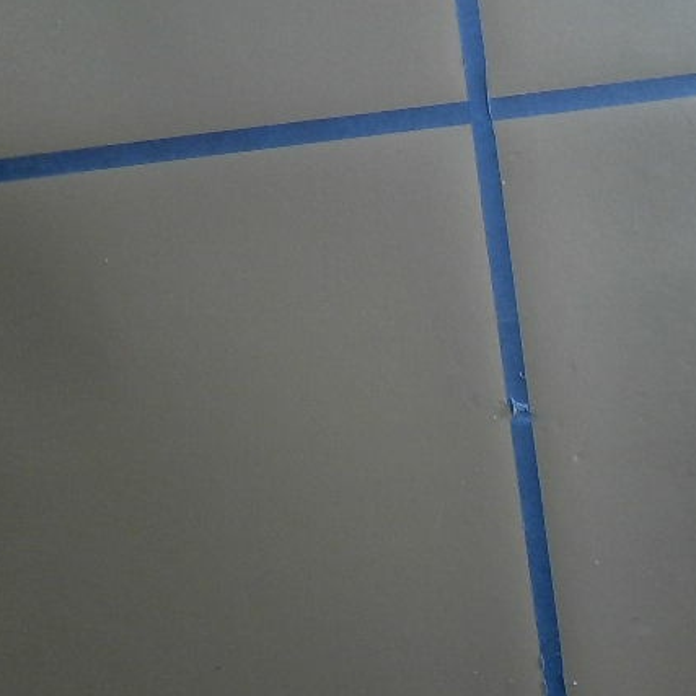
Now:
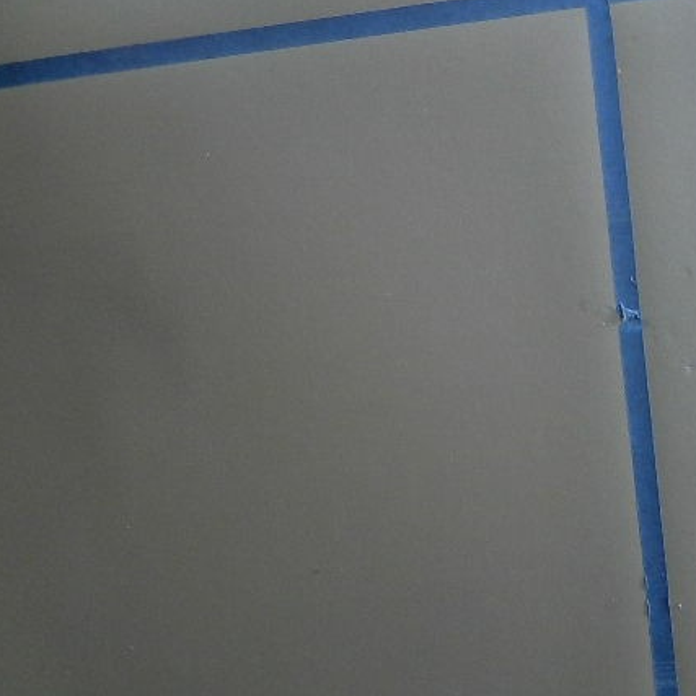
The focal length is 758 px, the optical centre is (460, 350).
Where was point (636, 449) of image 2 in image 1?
[529, 535]
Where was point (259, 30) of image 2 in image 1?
[159, 141]
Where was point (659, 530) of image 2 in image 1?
[553, 612]
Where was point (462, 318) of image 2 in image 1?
[360, 415]
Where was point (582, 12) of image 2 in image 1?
[468, 128]
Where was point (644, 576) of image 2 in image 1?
[541, 656]
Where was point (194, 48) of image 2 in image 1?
[94, 158]
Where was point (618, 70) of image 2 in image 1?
[502, 182]
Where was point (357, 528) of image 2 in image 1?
[261, 622]
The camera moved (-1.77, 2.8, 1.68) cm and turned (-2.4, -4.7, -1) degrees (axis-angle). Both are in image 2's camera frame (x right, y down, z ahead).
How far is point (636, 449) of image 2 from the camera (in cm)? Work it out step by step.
Same point in image 1: (529, 535)
Lens distortion: small
Without the rotation = (529, 535) rotated by (2.4, 4.7, 1) degrees = (588, 505)
Parallax in y = 505 - 449 = 56 px
Pixels from centre = 505 - 350 = 155 px
Depth = (focal length * move down - pixels from centre * move ahead) / parallax = (758 * 2.8 - 155 * 1.68) / 56 = (2122.4 - 260.4) / 56 = 1862 / 56 = 33.2 cm
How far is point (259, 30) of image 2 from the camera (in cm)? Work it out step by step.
Same point in image 1: (159, 141)
Lens distortion: small
Without the rotation = (159, 141) rotated by (2.4, 4.7, 1) degrees = (229, 108)
Parallax in y = 108 - 30 = 78 px
Pixels from centre = 108 - 350 = -242 px
Depth = (focal length * move down - pixels from centre * move ahead) / parallax = (758 * 2.8 - (-242) * 1.68) / 78 = (2122.4 - (-406.56)) / 78 = 2528.96 / 78 = 32.4 cm
